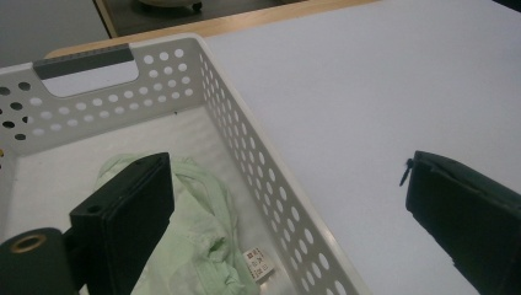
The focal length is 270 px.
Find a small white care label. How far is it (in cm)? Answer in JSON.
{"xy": [259, 262], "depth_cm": 19.8}
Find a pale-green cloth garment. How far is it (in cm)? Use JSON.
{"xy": [195, 264], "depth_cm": 16.8}
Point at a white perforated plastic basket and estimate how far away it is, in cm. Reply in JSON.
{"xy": [156, 101], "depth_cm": 28.6}
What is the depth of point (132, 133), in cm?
28.3
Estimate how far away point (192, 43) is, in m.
0.26
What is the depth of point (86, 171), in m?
0.25
